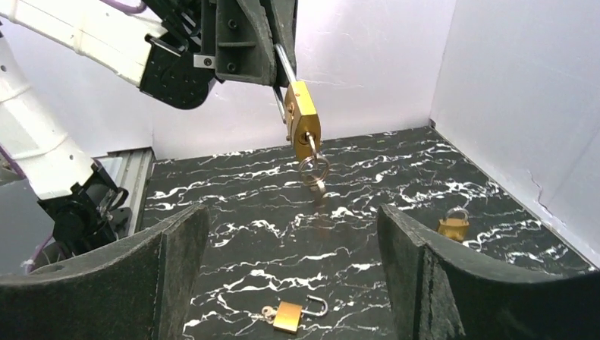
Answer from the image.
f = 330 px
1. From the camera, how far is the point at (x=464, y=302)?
7.0 cm
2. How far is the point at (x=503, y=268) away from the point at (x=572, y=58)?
64.1 cm
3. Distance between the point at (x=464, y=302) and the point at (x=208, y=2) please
24.8 cm
